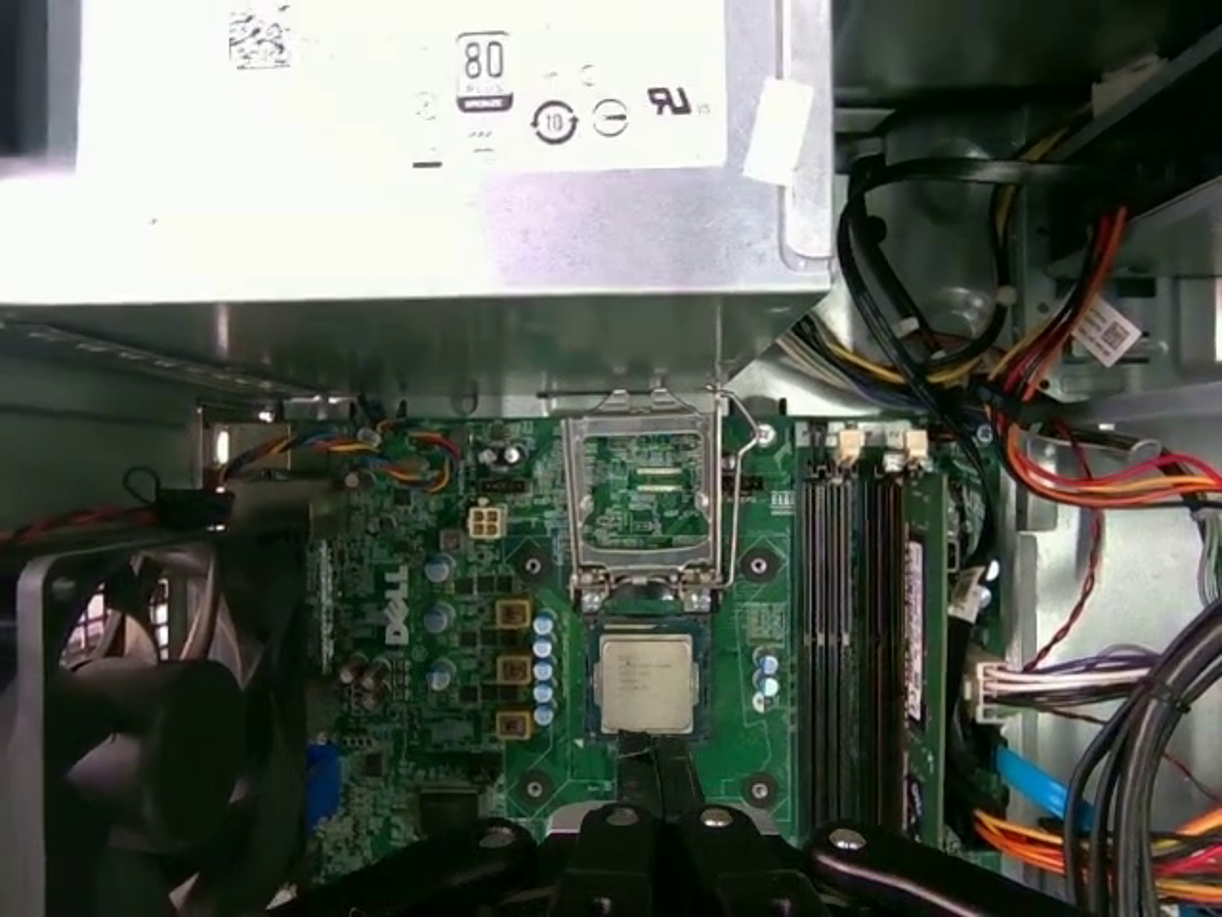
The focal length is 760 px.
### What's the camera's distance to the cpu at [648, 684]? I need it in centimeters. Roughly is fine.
25

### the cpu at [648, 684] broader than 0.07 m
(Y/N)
N

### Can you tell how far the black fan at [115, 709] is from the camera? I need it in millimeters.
146

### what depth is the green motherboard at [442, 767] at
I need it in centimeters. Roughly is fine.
26

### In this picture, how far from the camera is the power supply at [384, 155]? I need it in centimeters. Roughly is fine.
11

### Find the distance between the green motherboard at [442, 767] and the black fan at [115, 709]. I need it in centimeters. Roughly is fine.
13

